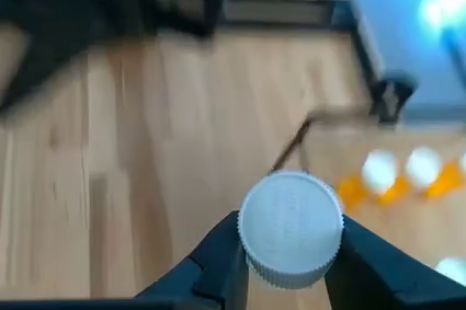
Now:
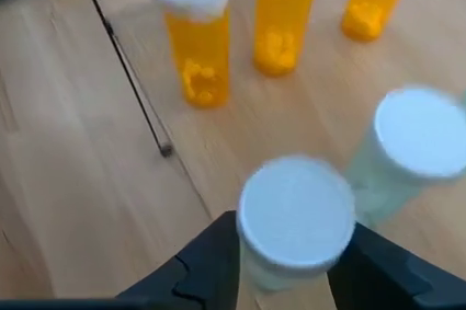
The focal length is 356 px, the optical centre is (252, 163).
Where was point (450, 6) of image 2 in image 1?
out of view
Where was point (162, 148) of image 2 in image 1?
hidden
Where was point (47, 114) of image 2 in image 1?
[193, 132]
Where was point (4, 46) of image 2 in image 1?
[174, 69]
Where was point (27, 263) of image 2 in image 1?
[160, 231]
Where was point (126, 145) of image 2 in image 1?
[239, 175]
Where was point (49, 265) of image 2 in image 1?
[174, 238]
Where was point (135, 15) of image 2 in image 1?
[314, 138]
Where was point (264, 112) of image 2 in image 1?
[368, 223]
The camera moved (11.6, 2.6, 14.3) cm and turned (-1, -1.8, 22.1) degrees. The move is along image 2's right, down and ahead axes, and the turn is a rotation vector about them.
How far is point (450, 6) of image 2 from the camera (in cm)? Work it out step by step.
In image 1: out of view, so can't triangulate
Depth ≈ 19.6 cm
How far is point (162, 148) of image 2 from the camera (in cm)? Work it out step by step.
In image 1: hidden, so can't triangulate
Depth ≈ 31.5 cm
